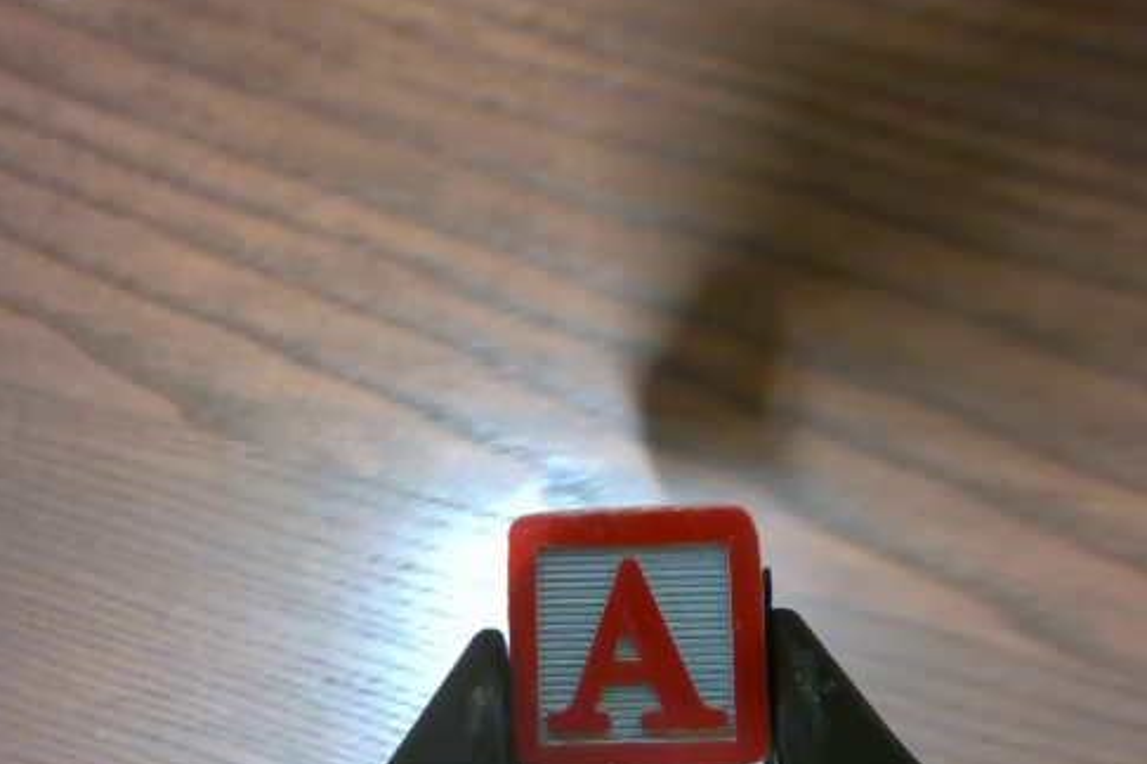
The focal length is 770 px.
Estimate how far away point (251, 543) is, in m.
0.17
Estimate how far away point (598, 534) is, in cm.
8.9
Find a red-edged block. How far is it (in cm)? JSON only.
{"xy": [636, 585], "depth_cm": 8.8}
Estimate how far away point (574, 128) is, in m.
0.14
